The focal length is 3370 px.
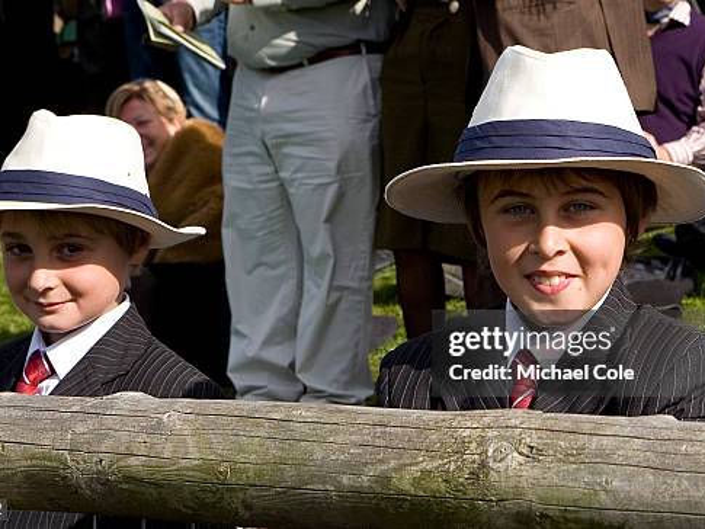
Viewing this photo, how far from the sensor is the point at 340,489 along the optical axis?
15.5 ft

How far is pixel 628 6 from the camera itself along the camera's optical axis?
367 inches

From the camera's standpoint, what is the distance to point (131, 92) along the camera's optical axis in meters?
13.3

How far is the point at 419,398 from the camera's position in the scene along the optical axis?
5.84m

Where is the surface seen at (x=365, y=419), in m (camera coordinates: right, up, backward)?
(0.02, -0.22, -4.80)

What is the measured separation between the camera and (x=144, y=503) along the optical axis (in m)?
5.04

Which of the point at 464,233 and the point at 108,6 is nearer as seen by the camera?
the point at 464,233

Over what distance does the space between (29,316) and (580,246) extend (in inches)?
64.8

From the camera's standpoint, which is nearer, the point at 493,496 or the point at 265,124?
the point at 493,496

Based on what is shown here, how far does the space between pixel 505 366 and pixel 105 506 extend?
90cm

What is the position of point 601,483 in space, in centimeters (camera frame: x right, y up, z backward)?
(33, -29, -442)

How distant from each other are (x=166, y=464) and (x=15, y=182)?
7.62ft

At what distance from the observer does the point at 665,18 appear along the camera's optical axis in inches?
483

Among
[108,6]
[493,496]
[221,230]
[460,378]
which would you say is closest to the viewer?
[493,496]

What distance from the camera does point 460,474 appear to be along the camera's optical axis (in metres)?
4.58

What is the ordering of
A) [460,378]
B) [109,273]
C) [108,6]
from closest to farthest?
[460,378], [109,273], [108,6]

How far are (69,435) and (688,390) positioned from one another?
107 centimetres

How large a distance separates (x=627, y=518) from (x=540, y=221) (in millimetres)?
1426

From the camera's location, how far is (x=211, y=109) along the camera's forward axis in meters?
16.3

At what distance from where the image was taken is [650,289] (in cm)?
982

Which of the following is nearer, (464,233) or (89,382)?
(89,382)

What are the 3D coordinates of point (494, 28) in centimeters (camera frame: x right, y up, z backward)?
(40, 66, -947)

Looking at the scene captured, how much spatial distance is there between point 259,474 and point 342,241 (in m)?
6.34
